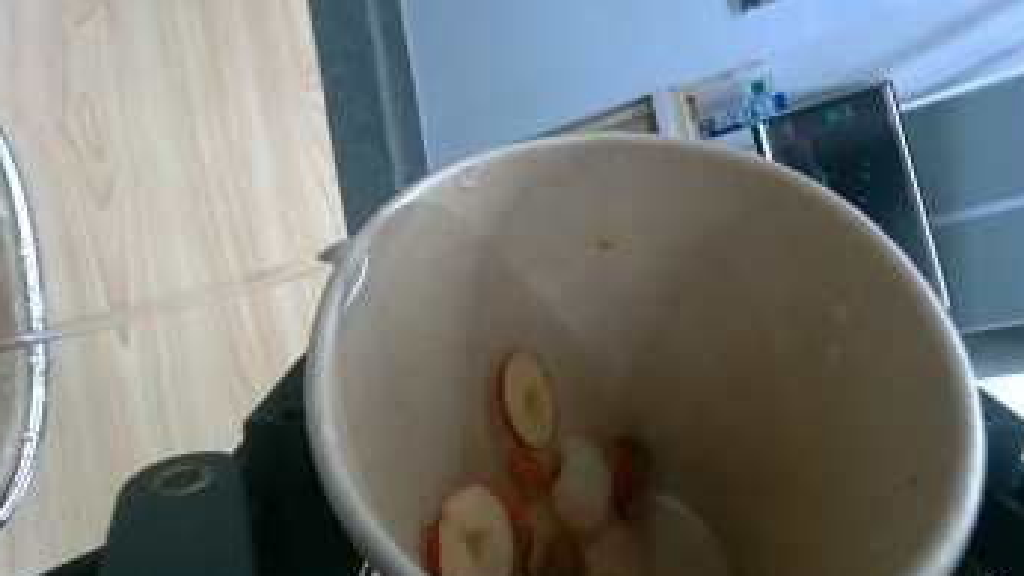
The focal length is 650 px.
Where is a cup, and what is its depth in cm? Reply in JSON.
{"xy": [722, 310], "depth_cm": 10.7}
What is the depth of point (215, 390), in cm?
36.5
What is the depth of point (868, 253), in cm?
8.4
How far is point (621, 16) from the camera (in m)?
1.474
